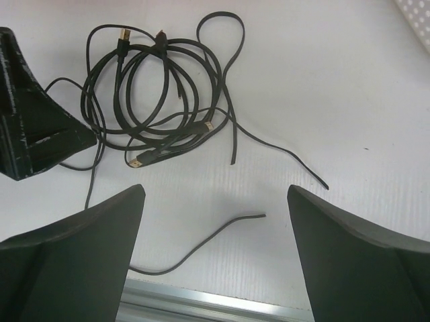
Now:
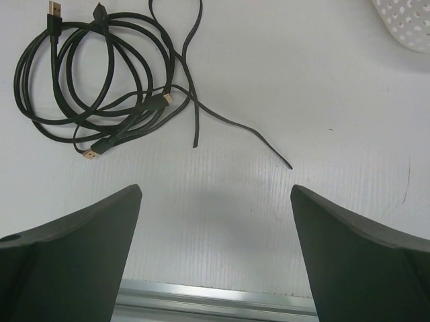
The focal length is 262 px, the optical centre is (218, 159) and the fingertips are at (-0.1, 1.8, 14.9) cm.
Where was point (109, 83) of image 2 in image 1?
[162, 103]
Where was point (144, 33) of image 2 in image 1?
[196, 58]
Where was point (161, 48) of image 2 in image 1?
[210, 74]
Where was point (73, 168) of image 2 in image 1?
[122, 175]
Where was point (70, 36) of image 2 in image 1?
[133, 57]
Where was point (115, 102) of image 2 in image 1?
[164, 120]
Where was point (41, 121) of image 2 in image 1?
[99, 129]
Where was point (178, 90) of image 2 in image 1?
[219, 112]
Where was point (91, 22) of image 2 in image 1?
[152, 46]
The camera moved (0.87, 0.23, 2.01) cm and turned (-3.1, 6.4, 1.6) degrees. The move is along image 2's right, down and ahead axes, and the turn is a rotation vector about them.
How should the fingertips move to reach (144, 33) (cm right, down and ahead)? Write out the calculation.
In image 1: (196, 58)
Lens distortion: too large to triangulate
Depth ≈ 29.5 cm
Right of the camera ≈ -8.5 cm
Down from the camera ≈ -14.4 cm
From the fingertips = (right, down, depth) - fingertips = (-8.5, -14.4, 29.5) - (-0.1, 1.8, 14.9) = (-8.4, -16.2, 14.6) cm
Is that point where the fingertips would close? no
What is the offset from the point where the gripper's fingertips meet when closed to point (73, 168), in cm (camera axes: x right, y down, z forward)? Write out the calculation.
In image 1: (122, 175)
Lens distortion: too large to triangulate
Depth ≈ 29.5 cm
Right of the camera ≈ -16.6 cm
Down from the camera ≈ 1.1 cm
From the fingertips = (right, down, depth) - fingertips = (-16.6, 1.1, 29.5) - (-0.1, 1.8, 14.9) = (-16.5, -0.7, 14.6) cm
Is that point where the fingertips would close? no
